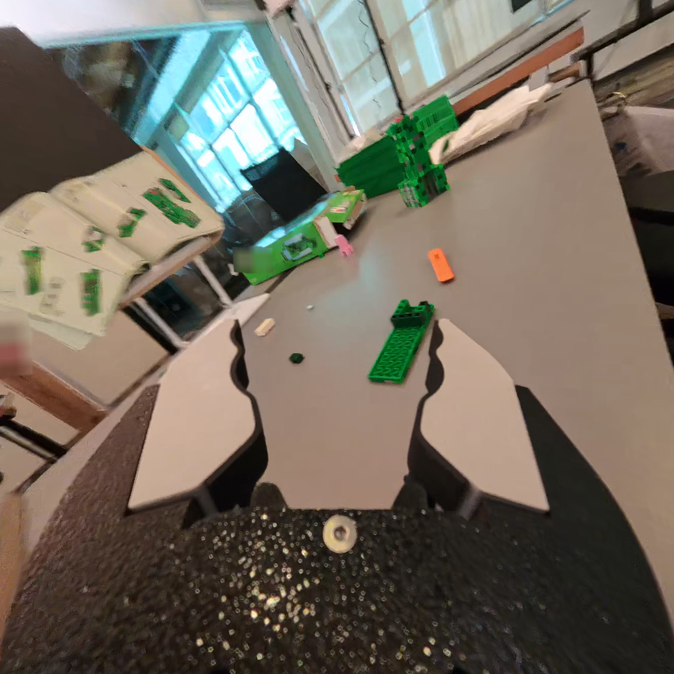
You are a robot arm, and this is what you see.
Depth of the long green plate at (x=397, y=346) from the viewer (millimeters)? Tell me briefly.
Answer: Along the camera's viewing axis, the long green plate at (x=397, y=346) is 255 mm out.
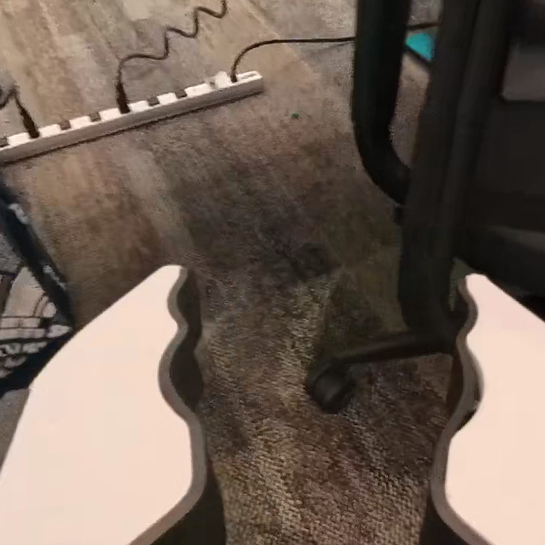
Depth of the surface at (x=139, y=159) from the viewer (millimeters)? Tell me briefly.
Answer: Along the camera's viewing axis, the surface at (x=139, y=159) is 1206 mm out.
